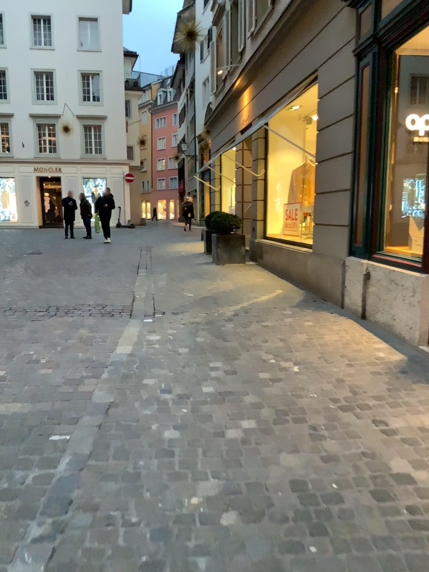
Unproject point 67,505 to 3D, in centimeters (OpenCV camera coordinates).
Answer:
(-60, 93, 196)

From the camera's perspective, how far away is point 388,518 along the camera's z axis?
1872mm

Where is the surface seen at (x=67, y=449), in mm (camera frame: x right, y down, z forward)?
(-738, 853, 2396)

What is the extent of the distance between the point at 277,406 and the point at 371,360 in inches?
45.7

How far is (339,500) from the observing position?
78.1 inches

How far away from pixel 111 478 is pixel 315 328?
289 cm

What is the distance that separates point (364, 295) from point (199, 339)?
181 centimetres

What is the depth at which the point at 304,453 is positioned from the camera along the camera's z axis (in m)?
2.36

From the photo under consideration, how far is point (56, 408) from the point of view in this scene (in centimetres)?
284

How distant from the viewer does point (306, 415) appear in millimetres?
2771

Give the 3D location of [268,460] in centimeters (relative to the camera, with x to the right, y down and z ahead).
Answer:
(26, 87, 230)

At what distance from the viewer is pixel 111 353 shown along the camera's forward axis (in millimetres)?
3898

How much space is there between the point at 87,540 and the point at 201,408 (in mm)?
1202

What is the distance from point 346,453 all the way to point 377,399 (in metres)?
0.71

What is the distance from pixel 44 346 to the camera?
4016 mm

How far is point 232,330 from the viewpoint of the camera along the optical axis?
15.0 ft

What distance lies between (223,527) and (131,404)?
1238mm

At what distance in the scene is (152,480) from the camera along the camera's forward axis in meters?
2.13
